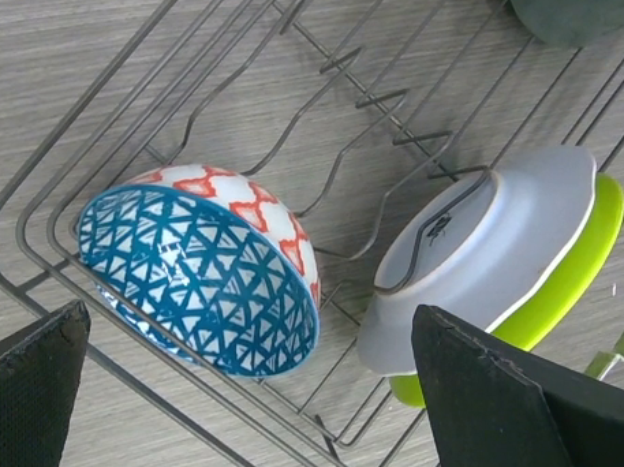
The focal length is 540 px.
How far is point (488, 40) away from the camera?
36.8 cm

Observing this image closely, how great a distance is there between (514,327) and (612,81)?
0.903ft

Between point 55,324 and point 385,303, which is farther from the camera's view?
point 385,303

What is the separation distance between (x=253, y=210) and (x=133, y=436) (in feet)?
0.600

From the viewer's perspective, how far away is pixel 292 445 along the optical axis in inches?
13.24

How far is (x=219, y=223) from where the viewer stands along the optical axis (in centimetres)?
27.1

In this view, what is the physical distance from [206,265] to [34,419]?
18.0 cm

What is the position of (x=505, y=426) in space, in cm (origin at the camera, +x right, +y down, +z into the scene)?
(3.5, 3.5, 9.8)

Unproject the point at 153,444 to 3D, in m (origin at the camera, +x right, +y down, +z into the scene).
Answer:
(-0.094, 0.125, 0.308)

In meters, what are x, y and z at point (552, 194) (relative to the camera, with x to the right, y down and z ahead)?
(0.102, -0.016, 0.236)

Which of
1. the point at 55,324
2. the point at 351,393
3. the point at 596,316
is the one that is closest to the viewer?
the point at 55,324

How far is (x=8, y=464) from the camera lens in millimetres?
94

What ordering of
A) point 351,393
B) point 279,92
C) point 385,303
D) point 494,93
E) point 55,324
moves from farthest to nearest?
1. point 494,93
2. point 351,393
3. point 279,92
4. point 385,303
5. point 55,324

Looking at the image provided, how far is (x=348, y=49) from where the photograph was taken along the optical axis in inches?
13.31

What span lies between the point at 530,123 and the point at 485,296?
206 millimetres

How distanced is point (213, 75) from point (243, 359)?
164mm

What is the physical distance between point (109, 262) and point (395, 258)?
14.7 centimetres

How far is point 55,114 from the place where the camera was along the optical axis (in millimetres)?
285

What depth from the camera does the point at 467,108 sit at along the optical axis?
0.366m

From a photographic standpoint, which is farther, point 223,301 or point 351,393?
point 351,393

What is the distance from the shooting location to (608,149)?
40.3cm

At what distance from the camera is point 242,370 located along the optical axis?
26.5cm

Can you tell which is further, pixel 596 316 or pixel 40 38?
pixel 596 316
